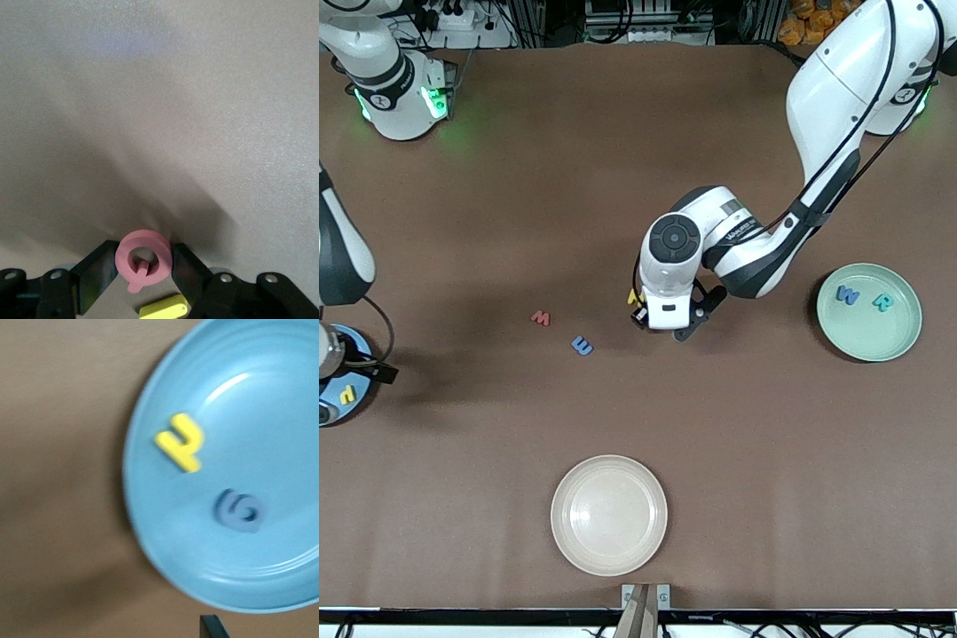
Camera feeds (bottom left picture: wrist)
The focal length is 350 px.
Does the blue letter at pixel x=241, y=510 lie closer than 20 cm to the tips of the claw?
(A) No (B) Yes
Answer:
B
